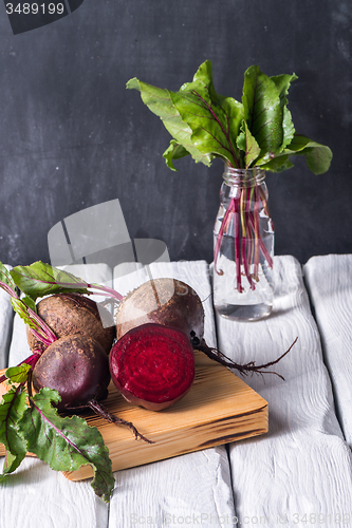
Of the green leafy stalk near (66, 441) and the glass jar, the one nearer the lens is the green leafy stalk.
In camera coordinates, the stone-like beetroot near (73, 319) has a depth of 682 mm.
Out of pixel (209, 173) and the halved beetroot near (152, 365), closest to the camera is the halved beetroot near (152, 365).
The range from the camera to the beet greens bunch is 765 mm.
